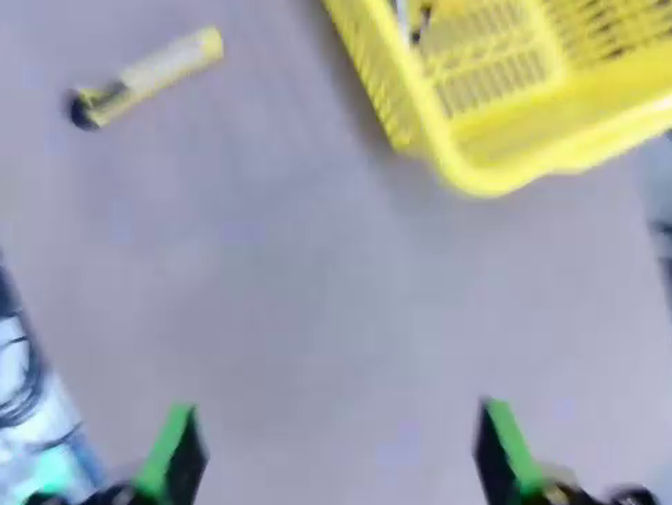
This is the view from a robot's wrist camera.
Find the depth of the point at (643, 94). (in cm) 29.6 centimetres
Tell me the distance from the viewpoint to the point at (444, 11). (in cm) 40.6 centimetres
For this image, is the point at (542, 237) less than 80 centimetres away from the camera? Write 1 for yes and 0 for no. 1
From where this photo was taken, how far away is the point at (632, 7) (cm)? 31.1 centimetres
